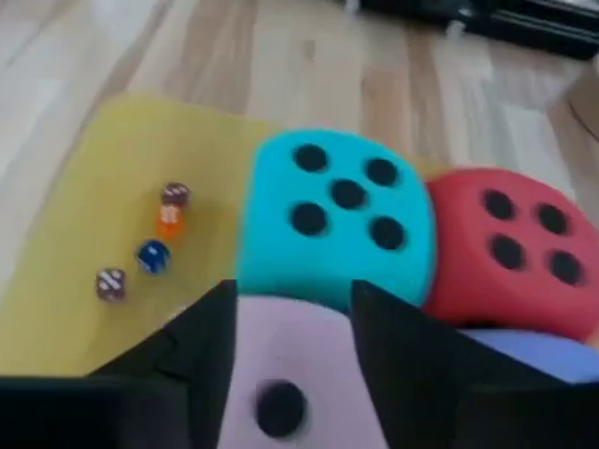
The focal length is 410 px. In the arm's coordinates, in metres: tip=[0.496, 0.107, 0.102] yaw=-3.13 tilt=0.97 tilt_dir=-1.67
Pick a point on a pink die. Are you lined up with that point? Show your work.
Pink die: at (286, 373)
Where the gripper would land, going straight down: (275, 334)
Error right in the picture ~ 0.004 m
Error up in the picture ~ -0.013 m
Picture right, in the arm's axes = (cos(yaw), sin(yaw)) = (cos(-3.13), sin(-3.13)) = (-1.000, -0.012)
Picture up, in the arm's axes = (-sin(yaw), cos(yaw)) = (0.012, -1.000)
Move = error right * picture right + error up * picture up = 0.004 * (-1.000, -0.012) + (-0.013) * (0.012, -1.000) = (-0.004, 0.013) m
Target = tip + move = (0.496, 0.107) + (-0.004, 0.013) = (0.492, 0.120) m
Length of the move = sqrt((-0.004)**2 + 0.013**2) = 0.014 m
Lined up (within 0.02 m)? 0.014 < 0.02, so yes
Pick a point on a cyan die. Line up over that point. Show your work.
Cyan die: at (342, 237)
Where the gripper would land, going straight down: (275, 334)
Error right in the picture ~ 0.028 m
Error up in the picture ~ 0.040 m
Picture right, in the arm's axes = (cos(yaw), sin(yaw)) = (cos(-3.13), sin(-3.13)) = (-1.000, -0.012)
Picture up, in the arm's axes = (-sin(yaw), cos(yaw)) = (0.012, -1.000)
Move = error right * picture right + error up * picture up = 0.028 * (-1.000, -0.012) + 0.040 * (0.012, -1.000) = (-0.028, -0.040) m
Target = tip + move = (0.496, 0.107) + (-0.028, -0.040) = (0.468, 0.067) m
Length of the move = sqrt((-0.028)**2 + (-0.040)**2) = 0.049 m
Lined up before moving (within 0.02 m)? 0.049 >= 0.02, so no
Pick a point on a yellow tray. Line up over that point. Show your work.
Yellow tray: at (106, 175)
Where the gripper would land, going straight down: (275, 334)
Error right in the picture ~ -0.090 m
Error up in the picture ~ 0.124 m
Picture right, in the arm's axes = (cos(yaw), sin(yaw)) = (cos(-3.13), sin(-3.13)) = (-1.000, -0.012)
Picture up, in the arm's axes = (-sin(yaw), cos(yaw)) = (0.012, -1.000)
Move = error right * picture right + error up * picture up = -0.090 * (-1.000, -0.012) + 0.124 * (0.012, -1.000) = (0.091, -0.123) m
Target = tip + move = (0.496, 0.107) + (0.091, -0.123) = (0.587, -0.016) m
Length of the move = sqrt(0.091**2 + (-0.123)**2) = 0.153 m
Lined up before moving (within 0.02 m)? 0.153 >= 0.02, so no
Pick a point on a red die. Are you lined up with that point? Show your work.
Red die: at (517, 255)
Where the gripper would land, going straight down: (275, 334)
Error right in the picture ~ 0.102 m
Error up in the picture ~ 0.038 m
Picture right, in the arm's axes = (cos(yaw), sin(yaw)) = (cos(-3.13), sin(-3.13)) = (-1.000, -0.012)
Picture up, in the arm's axes = (-sin(yaw), cos(yaw)) = (0.012, -1.000)
Move = error right * picture right + error up * picture up = 0.102 * (-1.000, -0.012) + 0.038 * (0.012, -1.000) = (-0.102, -0.039) m
Target = tip + move = (0.496, 0.107) + (-0.102, -0.039) = (0.394, 0.068) m
Length of the move = sqrt((-0.102)**2 + (-0.039)**2) = 0.109 m
Lined up (within 0.02 m)? 0.109 >= 0.02, so no
